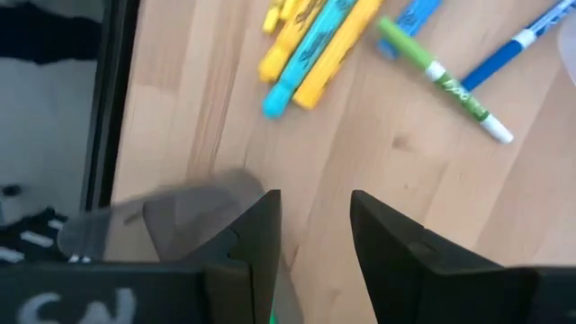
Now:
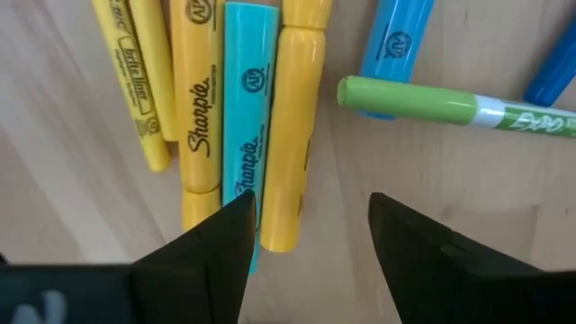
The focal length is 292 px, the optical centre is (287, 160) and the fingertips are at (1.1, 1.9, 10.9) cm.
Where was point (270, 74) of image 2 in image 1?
[351, 6]
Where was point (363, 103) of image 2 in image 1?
[385, 31]
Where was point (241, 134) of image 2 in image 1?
[322, 26]
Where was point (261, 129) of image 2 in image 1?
[333, 28]
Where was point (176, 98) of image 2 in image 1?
out of view
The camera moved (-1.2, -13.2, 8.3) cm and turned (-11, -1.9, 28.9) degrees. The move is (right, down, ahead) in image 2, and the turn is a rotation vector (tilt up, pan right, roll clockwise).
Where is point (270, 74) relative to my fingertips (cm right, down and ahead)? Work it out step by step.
Same point in image 1: (351, 6)
Lens distortion: small
With the camera's turn undone = (351, 6) rotated by (11, 1.9, -28.9) degrees = (261, -90)
Shift in y = -90 - 74 = -164 px
Pixels from centre = -90 - 160 = -250 px
Depth = (focal length * move down - pixels from centre * move ahead) / shift = (292 * (-13.2) - (-250) * 8.3) / (-164) = (-3854.4 - (-2075)) / (-164) = -1779.4 / (-164) = 10.9 cm
Right of the camera = (x - centre x) * depth / focal length = (270 - 287) * 10.9 / 292 = -0.6 cm
Down from the camera = (y - centre y) * depth / focal length = (74 - 160) * 10.9 / 292 = -3.2 cm
From the fingertips = (right, down, depth) - fingertips = (-0.6, -3.2, 10.9) - (1.1, 1.9, 10.9) = (-1.7, -5.1, 0.0) cm
Between the fingers? no
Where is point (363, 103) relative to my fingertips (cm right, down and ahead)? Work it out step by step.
Same point in image 1: (385, 31)
Lens distortion: small
With the camera's turn undone = (385, 31) rotated by (11, 1.9, -28.9) degrees = (308, -83)
Shift in y = -83 - 103 = -186 px
Pixels from centre = -83 - 160 = -243 px
Depth = (focal length * move down - pixels from centre * move ahead) / shift = (292 * (-13.2) - (-243) * 8.3) / (-186) = (-3854.4 - (-2016.9)) / (-186) = -1837.5 / (-186) = 9.9 cm
Right of the camera = (x - centre x) * depth / focal length = (363 - 287) * 9.9 / 292 = 2.6 cm
Down from the camera = (y - centre y) * depth / focal length = (103 - 160) * 9.9 / 292 = -1.9 cm
From the fingertips = (right, down, depth) - fingertips = (2.6, -1.9, 9.9) - (1.1, 1.9, 10.9) = (1.5, -3.8, -1.0) cm
Between the fingers? no
